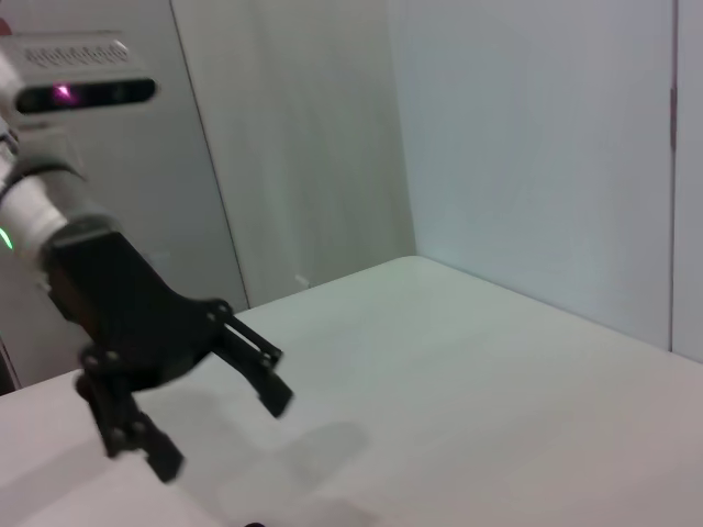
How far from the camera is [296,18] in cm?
130.9

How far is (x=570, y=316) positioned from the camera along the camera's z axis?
67.6 cm

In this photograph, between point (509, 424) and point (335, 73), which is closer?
point (509, 424)

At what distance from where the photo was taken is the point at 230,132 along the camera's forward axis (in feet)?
5.593

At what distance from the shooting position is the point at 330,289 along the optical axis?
0.839 m

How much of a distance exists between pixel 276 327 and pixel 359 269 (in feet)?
2.233

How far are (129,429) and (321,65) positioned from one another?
106.1 cm

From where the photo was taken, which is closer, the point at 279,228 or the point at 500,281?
the point at 500,281

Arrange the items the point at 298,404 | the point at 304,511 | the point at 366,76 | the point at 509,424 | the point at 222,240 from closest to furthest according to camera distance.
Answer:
the point at 304,511, the point at 509,424, the point at 298,404, the point at 366,76, the point at 222,240

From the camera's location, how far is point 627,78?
53.8 cm

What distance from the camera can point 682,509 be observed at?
417 millimetres

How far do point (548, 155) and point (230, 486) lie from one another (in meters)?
0.413

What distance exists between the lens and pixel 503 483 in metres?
0.464

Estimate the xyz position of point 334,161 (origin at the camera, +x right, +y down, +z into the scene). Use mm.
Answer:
(-49, -215, 1371)

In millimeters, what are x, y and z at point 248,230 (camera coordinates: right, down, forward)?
(-303, -99, 1844)

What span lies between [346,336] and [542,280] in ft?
0.707

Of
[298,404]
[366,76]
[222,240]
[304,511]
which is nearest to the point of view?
[304,511]

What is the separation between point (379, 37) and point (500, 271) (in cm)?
56.0

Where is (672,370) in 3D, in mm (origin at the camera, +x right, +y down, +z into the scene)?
(263, 88, 563)

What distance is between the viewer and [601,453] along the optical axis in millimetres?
478

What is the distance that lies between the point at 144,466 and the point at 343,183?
0.906 meters

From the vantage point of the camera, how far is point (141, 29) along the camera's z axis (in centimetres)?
156.1

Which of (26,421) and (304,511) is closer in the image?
(304,511)
